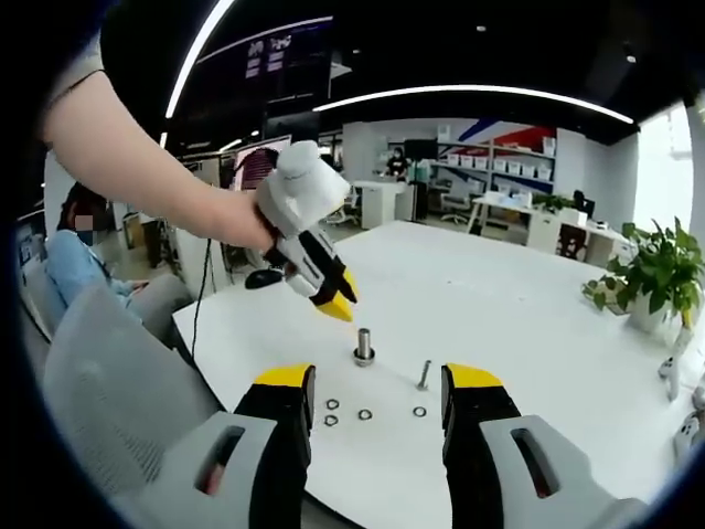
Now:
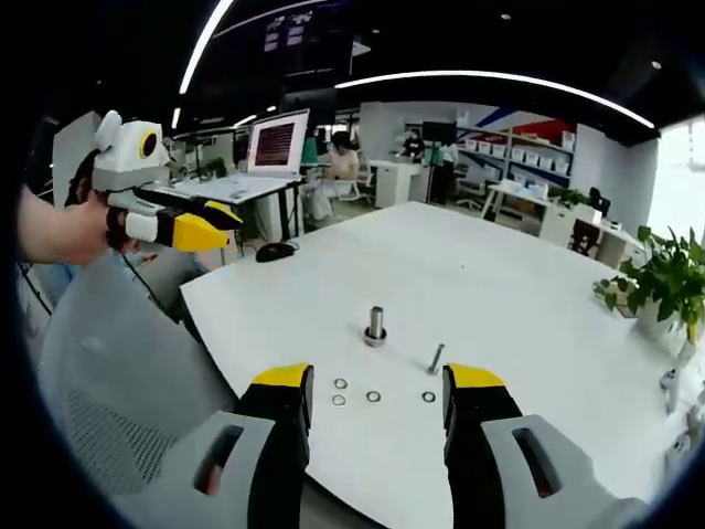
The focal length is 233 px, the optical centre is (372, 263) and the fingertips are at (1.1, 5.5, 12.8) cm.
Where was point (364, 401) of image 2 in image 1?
[356, 419]
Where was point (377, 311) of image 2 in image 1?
[364, 333]
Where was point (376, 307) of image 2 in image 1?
[363, 329]
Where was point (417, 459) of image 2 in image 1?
[412, 472]
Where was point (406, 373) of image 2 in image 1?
[396, 390]
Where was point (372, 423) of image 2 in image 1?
[365, 440]
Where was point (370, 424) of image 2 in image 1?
[363, 441]
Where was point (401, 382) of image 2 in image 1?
[391, 399]
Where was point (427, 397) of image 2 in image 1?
[418, 412]
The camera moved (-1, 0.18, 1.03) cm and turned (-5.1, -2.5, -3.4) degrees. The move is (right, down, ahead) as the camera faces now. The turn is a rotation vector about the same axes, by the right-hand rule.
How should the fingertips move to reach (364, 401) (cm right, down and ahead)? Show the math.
In image 1: (356, 419)
Lens distortion: too large to triangulate
Depth ≈ 26.8 cm
Right of the camera ≈ -1.0 cm
Down from the camera ≈ 18.1 cm
From the fingertips = (right, down, depth) - fingertips = (-1.0, 18.1, 26.8) - (1.1, 5.5, 12.8) = (-2.1, 12.6, 14.0) cm
If I closed now, would that point be between the fingertips? no
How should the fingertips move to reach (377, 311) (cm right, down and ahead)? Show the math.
In image 1: (364, 333)
Lens distortion: small
With the camera's turn undone = (364, 333) rotated by (5.1, 2.5, 3.4) degrees = (371, 311)
Disparity in x = 371 - 377 = -6 px, too small to triangulate
Depth ≈ 33.6 cm
Right of the camera ≈ 0.8 cm
Down from the camera ≈ 7.1 cm
From the fingertips = (right, down, depth) - fingertips = (0.8, 7.1, 33.6) - (1.1, 5.5, 12.8) = (-0.3, 1.6, 20.8) cm
If I closed now, would that point be between the fingertips? no
